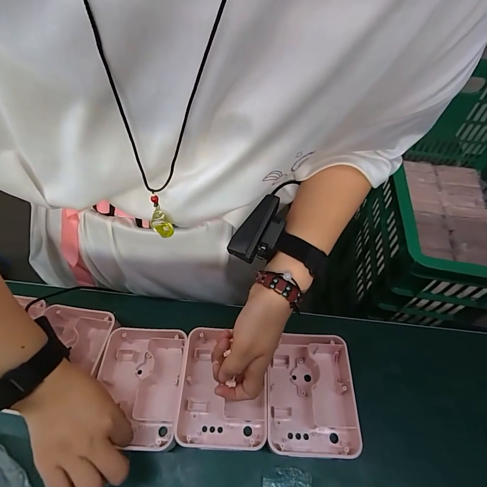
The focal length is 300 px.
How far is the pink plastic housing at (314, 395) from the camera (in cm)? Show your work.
Endpoints: (314, 335), (314, 458)
Actual size ≈ 14.9 cm
Size in pixels = 458 − 335 = 123 px
Distance = focal length × actual size / size in pixels = 300 × 14.9 / 123 = 36.3 cm
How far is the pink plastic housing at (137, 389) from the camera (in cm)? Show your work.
Endpoints: (141, 328), (141, 451)
Actual size ≈ 14.8 cm
Size in pixels = 451 − 328 = 123 px
Distance = focal length × actual size / size in pixels = 300 × 14.8 / 123 = 36.1 cm
